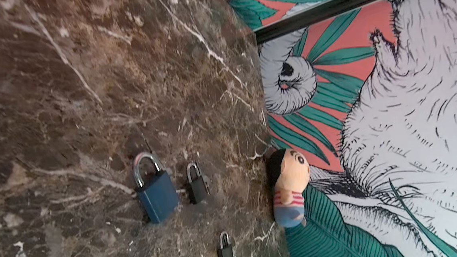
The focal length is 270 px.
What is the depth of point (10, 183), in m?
0.187
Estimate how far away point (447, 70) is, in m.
0.635
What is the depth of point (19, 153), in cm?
19.5
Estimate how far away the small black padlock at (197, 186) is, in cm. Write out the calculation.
True size: about 5.2 cm
Endpoints: (194, 162), (200, 201)
Size in pixels = sqrt((200 - 194)^2 + (201 - 162)^2) = 39 px
Depth = focal length * true size / size in pixels = 270 * 5.2 / 39 = 36.0 cm
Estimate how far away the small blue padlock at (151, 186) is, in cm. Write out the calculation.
True size: about 4.0 cm
Endpoints: (137, 193), (170, 179)
Size in pixels = sqrt((170 - 137)^2 + (193 - 179)^2) = 36 px
Depth = focal length * true size / size in pixels = 270 * 4.0 / 36 = 30.0 cm
